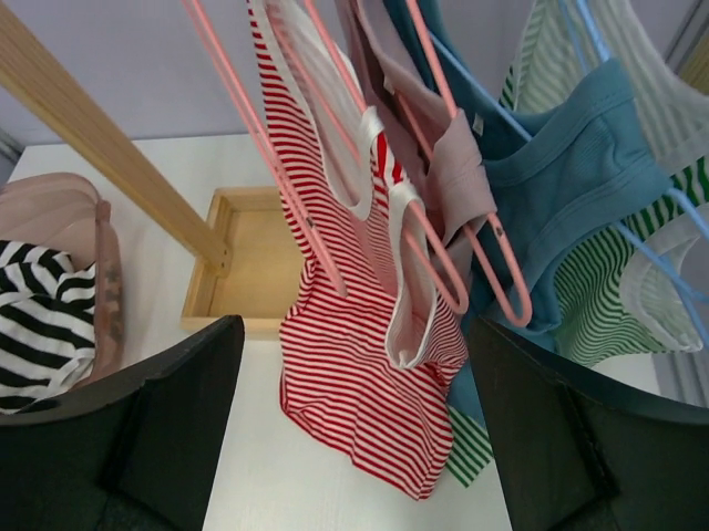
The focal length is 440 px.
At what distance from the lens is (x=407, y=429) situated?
19.94 inches

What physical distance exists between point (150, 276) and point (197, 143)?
283mm

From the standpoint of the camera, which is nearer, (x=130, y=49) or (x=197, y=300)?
(x=197, y=300)

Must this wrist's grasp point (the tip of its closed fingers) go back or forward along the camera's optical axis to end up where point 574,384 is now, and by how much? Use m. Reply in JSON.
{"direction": "back", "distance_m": 0.062}

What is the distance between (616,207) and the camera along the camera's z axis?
0.20m

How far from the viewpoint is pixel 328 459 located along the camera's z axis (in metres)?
0.54

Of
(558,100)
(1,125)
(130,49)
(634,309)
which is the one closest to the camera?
(634,309)

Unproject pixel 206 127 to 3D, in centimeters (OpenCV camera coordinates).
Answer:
(-28.8, -27.0, 81.6)

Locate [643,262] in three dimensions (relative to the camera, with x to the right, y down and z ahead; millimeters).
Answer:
(166, -4, 250)

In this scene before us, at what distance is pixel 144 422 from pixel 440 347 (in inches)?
12.23

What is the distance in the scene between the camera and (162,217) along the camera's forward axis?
0.51 meters

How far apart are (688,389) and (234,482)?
1.879ft

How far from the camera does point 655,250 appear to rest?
0.23m

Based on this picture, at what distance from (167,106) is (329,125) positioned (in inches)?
22.38

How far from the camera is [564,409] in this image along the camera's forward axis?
0.270 feet

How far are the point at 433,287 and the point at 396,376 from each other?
0.26 m

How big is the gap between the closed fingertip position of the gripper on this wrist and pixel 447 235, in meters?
0.12

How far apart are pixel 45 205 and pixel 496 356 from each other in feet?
2.71

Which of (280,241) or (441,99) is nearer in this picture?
(441,99)

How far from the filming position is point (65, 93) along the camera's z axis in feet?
1.20

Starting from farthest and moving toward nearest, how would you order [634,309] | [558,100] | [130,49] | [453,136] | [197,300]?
[130,49] → [197,300] → [558,100] → [634,309] → [453,136]

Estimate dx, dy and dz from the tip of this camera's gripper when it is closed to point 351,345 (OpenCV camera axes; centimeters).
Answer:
(-0.7, 7.7, 40.3)

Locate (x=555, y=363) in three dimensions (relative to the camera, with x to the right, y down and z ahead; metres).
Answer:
(0.045, 0.022, 0.100)

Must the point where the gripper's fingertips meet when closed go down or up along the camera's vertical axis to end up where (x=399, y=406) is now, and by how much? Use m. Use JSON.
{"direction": "down", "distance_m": 0.144}

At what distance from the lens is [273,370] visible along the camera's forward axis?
599mm

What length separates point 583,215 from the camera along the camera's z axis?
22.5cm

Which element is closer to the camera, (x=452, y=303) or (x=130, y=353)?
(x=452, y=303)
